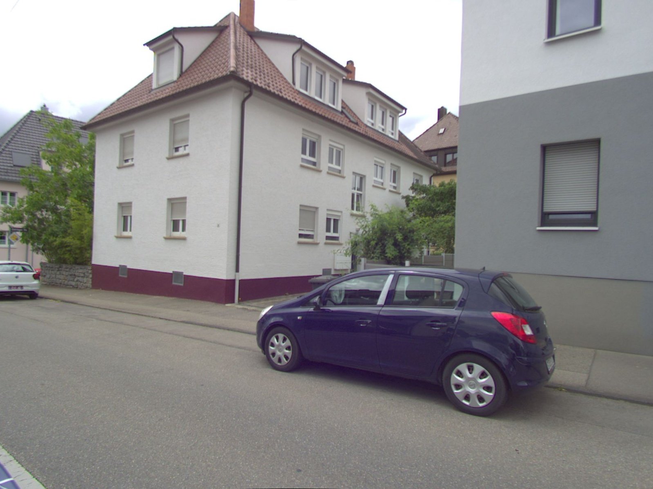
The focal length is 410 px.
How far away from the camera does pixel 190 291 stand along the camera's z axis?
534 inches

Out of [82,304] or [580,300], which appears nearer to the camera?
[580,300]

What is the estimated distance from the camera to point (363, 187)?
1959 centimetres

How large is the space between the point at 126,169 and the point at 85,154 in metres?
6.72

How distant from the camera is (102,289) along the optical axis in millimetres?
17432

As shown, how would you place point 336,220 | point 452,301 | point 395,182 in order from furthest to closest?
point 395,182 > point 336,220 > point 452,301

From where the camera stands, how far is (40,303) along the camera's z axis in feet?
45.2

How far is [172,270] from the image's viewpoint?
14.3 m

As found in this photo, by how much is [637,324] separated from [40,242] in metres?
25.2

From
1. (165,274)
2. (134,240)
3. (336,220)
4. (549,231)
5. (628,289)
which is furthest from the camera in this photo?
(336,220)

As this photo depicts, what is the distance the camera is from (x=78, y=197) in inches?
758

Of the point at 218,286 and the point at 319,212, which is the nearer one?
the point at 218,286

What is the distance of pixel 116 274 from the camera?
1665 cm

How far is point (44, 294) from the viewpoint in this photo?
16307 mm

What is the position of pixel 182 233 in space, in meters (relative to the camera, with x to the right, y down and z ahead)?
(-5.21, -0.40, 14.33)

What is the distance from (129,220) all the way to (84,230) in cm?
372

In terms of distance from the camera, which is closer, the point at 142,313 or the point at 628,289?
the point at 628,289

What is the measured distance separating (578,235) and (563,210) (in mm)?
618

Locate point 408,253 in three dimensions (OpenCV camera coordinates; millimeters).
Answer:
(2102, 219, 10709)

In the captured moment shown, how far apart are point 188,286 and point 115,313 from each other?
8.90 feet

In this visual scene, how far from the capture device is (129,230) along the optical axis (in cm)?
1653

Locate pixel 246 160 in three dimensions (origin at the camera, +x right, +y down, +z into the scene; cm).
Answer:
(-264, -270, 1320)

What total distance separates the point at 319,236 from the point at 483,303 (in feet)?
41.3
